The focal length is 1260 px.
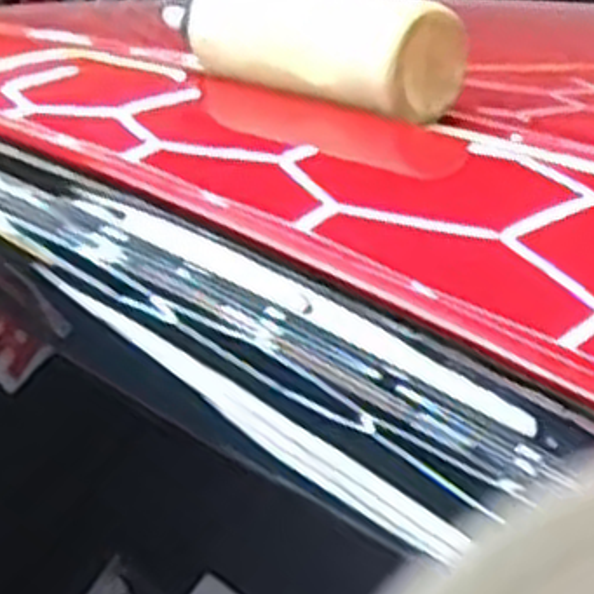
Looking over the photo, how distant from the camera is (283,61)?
24.41 inches

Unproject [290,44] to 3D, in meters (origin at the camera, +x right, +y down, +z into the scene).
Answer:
(-0.002, -0.120, 0.621)

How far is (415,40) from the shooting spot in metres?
0.57

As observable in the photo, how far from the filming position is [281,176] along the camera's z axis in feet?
3.03

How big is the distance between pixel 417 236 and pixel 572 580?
0.65 meters

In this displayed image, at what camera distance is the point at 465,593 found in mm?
295

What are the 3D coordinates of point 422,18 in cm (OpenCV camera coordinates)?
(5.6, -12.3, 56.9)

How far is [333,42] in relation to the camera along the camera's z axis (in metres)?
0.61

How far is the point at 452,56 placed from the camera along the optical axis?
1.921 ft

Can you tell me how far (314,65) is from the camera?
2.008 feet

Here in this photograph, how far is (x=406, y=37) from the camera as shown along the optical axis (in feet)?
1.84

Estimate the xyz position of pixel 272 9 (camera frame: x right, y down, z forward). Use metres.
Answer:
(-0.011, -0.138, 0.629)

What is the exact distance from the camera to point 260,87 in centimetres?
64.7
